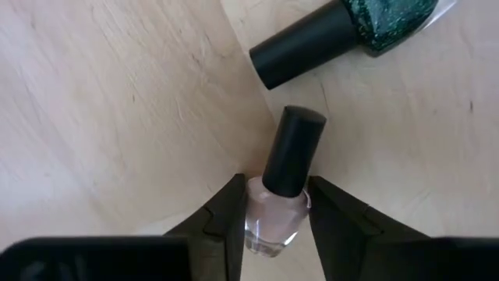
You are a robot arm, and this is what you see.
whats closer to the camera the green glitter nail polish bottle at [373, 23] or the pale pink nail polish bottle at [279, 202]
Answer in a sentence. Between the green glitter nail polish bottle at [373, 23] and the pale pink nail polish bottle at [279, 202], the one more in the foreground is the green glitter nail polish bottle.
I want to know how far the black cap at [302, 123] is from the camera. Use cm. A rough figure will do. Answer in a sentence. Relative to the camera, the black cap at [302, 123] sits at a depth of 8 cm.
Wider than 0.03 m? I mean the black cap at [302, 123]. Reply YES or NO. NO
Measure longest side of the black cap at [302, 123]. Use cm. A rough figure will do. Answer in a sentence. Tip to tip, the black cap at [302, 123] measures about 3 cm.
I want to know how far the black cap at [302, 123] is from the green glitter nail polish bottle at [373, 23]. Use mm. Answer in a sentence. Measured in 3D, the distance from the black cap at [302, 123] to the green glitter nail polish bottle at [373, 23] is 35 mm.
